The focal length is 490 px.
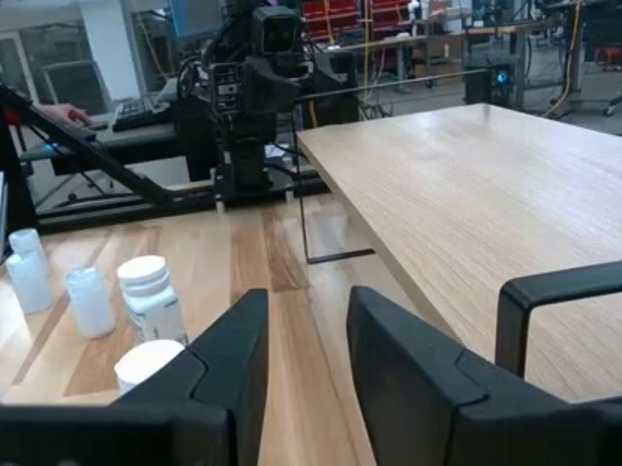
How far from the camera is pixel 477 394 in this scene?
0.063 m

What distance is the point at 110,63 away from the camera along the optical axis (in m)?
3.743

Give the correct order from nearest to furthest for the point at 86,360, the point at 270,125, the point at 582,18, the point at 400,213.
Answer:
the point at 400,213
the point at 86,360
the point at 270,125
the point at 582,18

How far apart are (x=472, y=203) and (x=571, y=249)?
0.063 metres

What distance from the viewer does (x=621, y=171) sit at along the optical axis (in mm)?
278

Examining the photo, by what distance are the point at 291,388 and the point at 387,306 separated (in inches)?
11.05

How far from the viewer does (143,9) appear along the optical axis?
374.3 centimetres

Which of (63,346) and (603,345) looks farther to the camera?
(63,346)

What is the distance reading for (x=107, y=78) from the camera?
376.5cm

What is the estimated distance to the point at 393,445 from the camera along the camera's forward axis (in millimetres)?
80

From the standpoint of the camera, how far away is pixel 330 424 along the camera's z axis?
32.2 cm

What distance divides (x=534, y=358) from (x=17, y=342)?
1.528 ft

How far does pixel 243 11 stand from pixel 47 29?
3723mm

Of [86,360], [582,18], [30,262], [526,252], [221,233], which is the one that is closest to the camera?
[526,252]

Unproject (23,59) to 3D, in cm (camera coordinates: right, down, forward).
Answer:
(-220.3, -133.3, 346.1)

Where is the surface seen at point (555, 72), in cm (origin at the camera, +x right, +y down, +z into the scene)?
(203.8, -135.3, 425.3)

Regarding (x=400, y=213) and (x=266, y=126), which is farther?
(x=266, y=126)

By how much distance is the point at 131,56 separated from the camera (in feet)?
12.451

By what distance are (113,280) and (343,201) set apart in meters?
0.365

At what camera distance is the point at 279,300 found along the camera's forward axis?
1.558 feet

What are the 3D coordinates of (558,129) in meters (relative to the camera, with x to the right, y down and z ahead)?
(0.181, -0.077, 0.374)

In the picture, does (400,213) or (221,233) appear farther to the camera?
(221,233)

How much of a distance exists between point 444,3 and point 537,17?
756 millimetres
